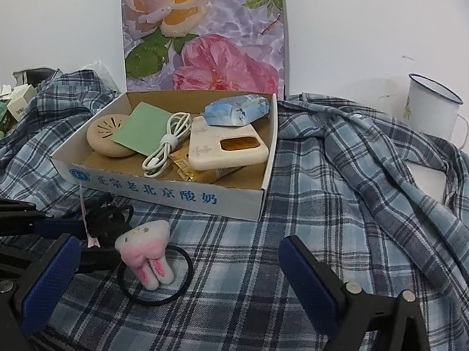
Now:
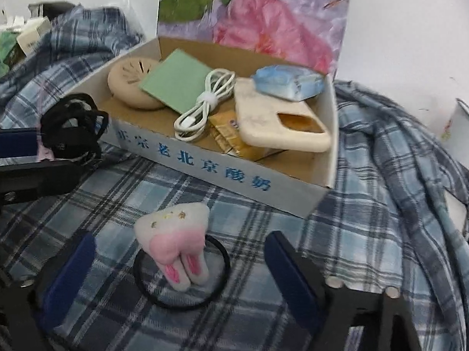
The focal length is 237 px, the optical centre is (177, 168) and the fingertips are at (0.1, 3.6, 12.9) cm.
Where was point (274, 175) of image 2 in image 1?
[218, 190]
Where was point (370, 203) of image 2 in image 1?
[324, 196]
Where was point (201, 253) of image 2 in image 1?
[162, 257]
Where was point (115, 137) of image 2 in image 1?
[96, 183]
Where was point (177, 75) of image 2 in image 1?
[143, 124]
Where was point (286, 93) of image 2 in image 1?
[230, 122]
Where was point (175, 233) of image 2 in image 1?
[140, 244]
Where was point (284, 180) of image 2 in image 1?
[225, 192]
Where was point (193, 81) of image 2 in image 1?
[157, 127]
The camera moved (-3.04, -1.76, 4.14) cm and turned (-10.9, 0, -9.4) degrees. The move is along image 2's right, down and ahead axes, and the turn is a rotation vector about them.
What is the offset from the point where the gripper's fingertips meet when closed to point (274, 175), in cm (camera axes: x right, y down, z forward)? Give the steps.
Match in image 1: (218, 190)
Lens distortion: too large to triangulate
Depth by eye ≈ 13.6 cm
Right of the camera ≈ 5.9 cm
Down from the camera ≈ 0.5 cm
From the fingertips = (right, down, depth) − fingertips = (5.9, 0.5, 13.6) − (0.1, 3.6, 12.9) = (5.8, -3.1, 0.7) cm
Between the fingers? no
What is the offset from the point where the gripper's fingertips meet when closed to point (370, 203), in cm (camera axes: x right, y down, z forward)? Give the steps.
Match in image 1: (324, 196)
Lens distortion: too large to triangulate
Depth by eye ≈ 14.4 cm
Right of the camera ≈ 15.7 cm
Down from the camera ≈ 2.9 cm
From the fingertips = (right, down, depth) − fingertips = (15.7, 2.9, 14.4) − (0.1, 3.6, 12.9) = (15.6, -0.7, 1.5) cm
Between the fingers? no
